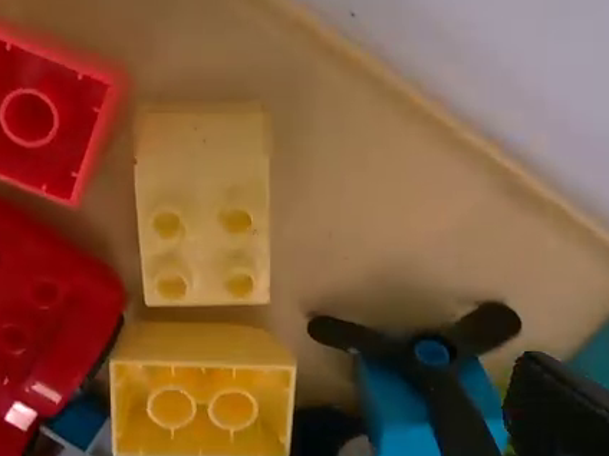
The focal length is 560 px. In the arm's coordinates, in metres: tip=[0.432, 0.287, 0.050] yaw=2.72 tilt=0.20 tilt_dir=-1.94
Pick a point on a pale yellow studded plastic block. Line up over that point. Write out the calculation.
Pale yellow studded plastic block: at (203, 201)
Going straight down, the gripper lands at: (242, 275)
Error right in the picture: about -0.010 m
Error up in the picture: about 0.019 m
Picture right, in the arm's axes = (cos(yaw), sin(yaw)) = (cos(2.72), sin(2.72)) = (-0.912, 0.409)
Picture up, in the arm's axes = (-sin(yaw), cos(yaw)) = (-0.409, -0.912)
Move = error right * picture right + error up * picture up = -0.010 * (-0.912, 0.409) + 0.019 * (-0.409, -0.912) = (0.001, -0.021) m
Goal = tip + move = (0.432, 0.287) + (0.001, -0.021) = (0.433, 0.266) m
Length of the move = sqrt(0.001^2 + (-0.021)^2) = 0.021 m
Lined up to begin with (within 0.02 m)? 0.021 >= 0.02, so no
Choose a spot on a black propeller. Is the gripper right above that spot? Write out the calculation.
Black propeller: at (456, 416)
Going straight down, the gripper lands at: (242, 275)
Error right in the picture: about 0.051 m
Error up in the picture: about -0.031 m
Picture right, in the arm's axes = (cos(yaw), sin(yaw)) = (cos(2.72), sin(2.72)) = (-0.912, 0.409)
Picture up, in the arm's axes = (-sin(yaw), cos(yaw)) = (-0.409, -0.912)
Move = error right * picture right + error up * picture up = 0.051 * (-0.912, 0.409) + (-0.031) * (-0.409, -0.912) = (-0.034, 0.049) m
Goal = tip + move = (0.432, 0.287) + (-0.034, 0.049) = (0.398, 0.336) m
Length of the move = sqrt((-0.034)^2 + 0.049^2) = 0.060 m
Lined up (within 0.02 m)? 0.060 >= 0.02, so no
